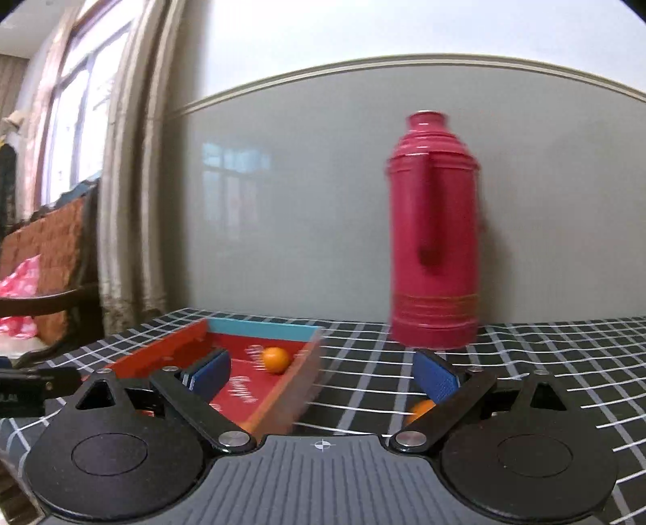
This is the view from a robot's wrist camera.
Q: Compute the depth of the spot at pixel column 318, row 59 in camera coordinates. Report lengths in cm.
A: 56.3 cm.
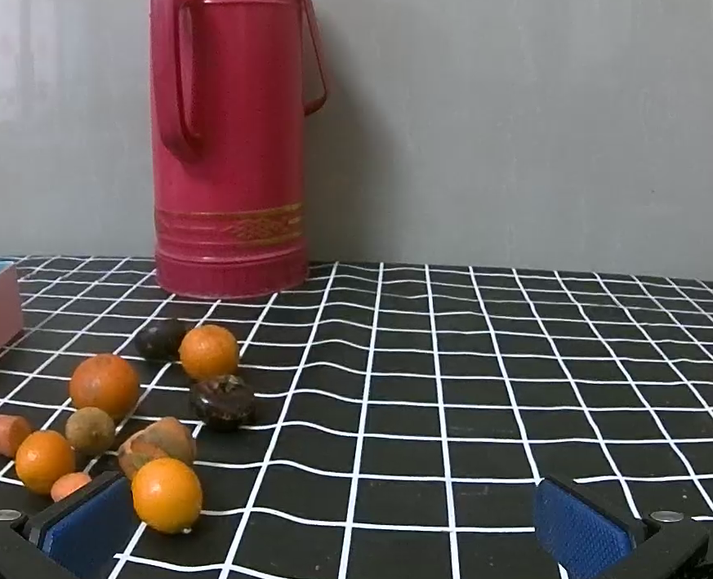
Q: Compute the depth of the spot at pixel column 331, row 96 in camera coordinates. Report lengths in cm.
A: 62.1 cm.
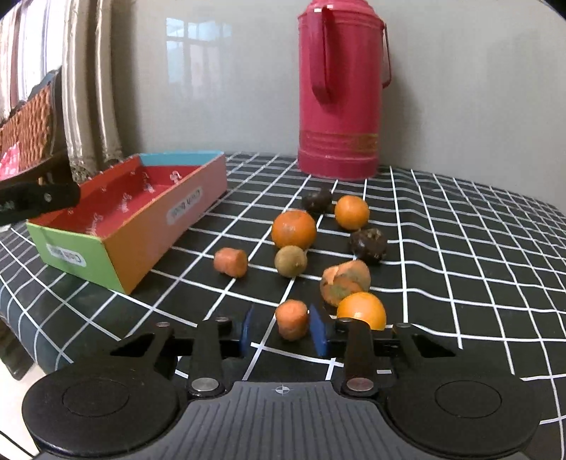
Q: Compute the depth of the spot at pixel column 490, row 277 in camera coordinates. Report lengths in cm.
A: 20.1 cm.
